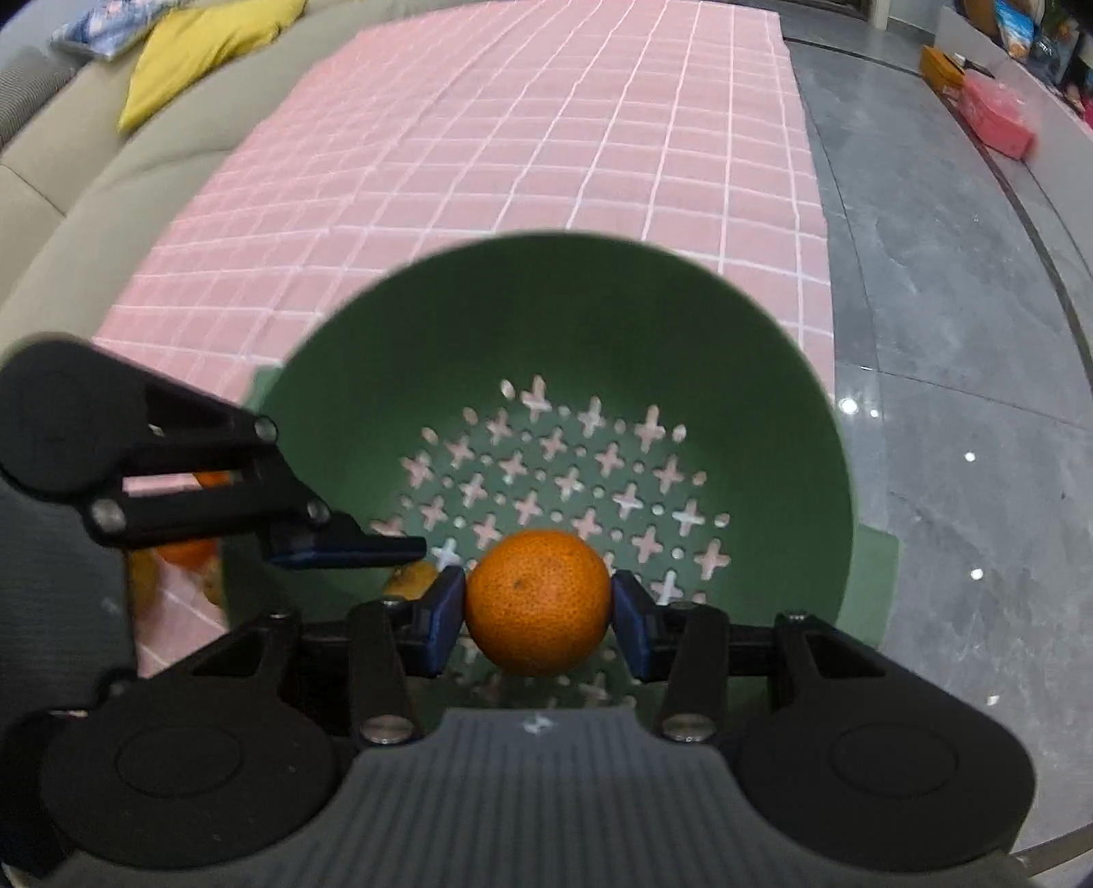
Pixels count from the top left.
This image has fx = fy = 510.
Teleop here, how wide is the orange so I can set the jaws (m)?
A gripper closing on the orange needs an opening of about 0.036 metres.
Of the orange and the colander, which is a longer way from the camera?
Of the orange and the colander, the one sitting further away is the colander.
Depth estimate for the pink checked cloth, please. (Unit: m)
Relative to the camera, the pink checked cloth sits at a depth of 0.353 metres.
